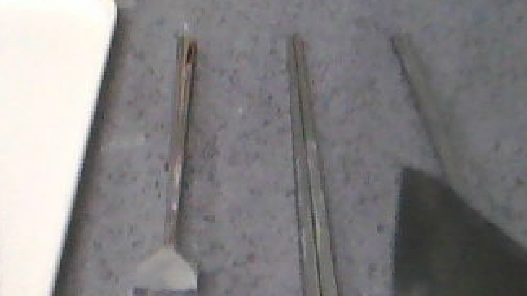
1. What lateral correction lines the TCP up with the fork at pixel x=165, y=290 in centimeters?
left by 1.1 centimetres
2. how far ahead of the gripper tips is the fork at pixel x=165, y=290 along its axis
A: 23.4 centimetres
B: 15.5 centimetres
B
3. What is the vertical displacement of the fork at pixel x=165, y=290 from the gripper axis in the gripper's own frame?
A: down by 12.8 centimetres
B: up by 12.8 centimetres
A
